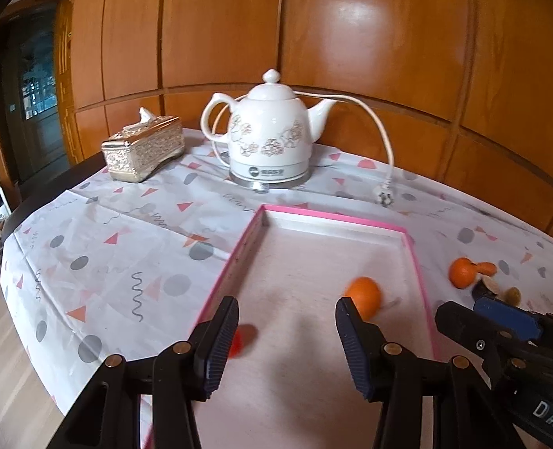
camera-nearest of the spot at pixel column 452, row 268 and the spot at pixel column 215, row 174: The spot at pixel column 452, row 268.
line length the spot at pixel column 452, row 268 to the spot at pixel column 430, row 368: 240 mm.
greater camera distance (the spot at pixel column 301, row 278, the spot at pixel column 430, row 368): The spot at pixel column 301, row 278.
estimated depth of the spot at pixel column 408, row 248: 247 mm.
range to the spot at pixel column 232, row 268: 228 mm.
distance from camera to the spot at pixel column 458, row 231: 310 mm.
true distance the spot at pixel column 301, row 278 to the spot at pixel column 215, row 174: 292 mm.
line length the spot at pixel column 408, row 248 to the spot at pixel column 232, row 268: 197 mm.
